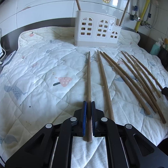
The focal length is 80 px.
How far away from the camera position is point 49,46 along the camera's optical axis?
274 millimetres

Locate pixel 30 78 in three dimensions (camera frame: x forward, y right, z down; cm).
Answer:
(15.2, -12.4, -1.1)

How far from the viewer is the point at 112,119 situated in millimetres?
109

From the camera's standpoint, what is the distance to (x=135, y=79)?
0.587ft

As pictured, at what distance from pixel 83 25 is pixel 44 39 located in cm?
22.3

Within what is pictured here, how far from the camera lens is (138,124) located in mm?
101

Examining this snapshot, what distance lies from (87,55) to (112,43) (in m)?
0.16

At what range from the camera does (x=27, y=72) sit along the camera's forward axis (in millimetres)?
165

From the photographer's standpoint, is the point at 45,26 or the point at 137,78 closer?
the point at 137,78

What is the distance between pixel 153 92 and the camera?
0.505 ft

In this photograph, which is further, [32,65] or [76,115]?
[32,65]

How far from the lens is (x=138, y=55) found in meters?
0.31

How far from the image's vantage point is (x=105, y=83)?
158 mm

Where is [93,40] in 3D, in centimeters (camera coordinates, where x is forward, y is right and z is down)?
(27.3, 3.4, -16.9)

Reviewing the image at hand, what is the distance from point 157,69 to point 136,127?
311mm

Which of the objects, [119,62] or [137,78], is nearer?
[137,78]

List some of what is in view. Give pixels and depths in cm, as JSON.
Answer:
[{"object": "white quilted mat", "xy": [37, 67], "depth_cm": 18.2}]

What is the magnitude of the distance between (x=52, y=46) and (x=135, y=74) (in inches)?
12.25
